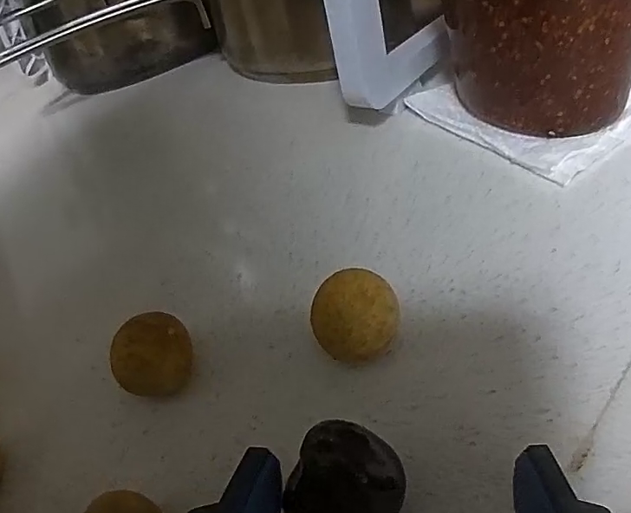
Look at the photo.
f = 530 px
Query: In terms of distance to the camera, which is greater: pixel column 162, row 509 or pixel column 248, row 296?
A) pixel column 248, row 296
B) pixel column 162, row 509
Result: A) pixel column 248, row 296
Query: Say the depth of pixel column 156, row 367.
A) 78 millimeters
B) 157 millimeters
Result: B) 157 millimeters
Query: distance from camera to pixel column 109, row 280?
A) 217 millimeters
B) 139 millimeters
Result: A) 217 millimeters
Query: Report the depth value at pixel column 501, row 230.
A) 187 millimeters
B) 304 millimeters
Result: A) 187 millimeters
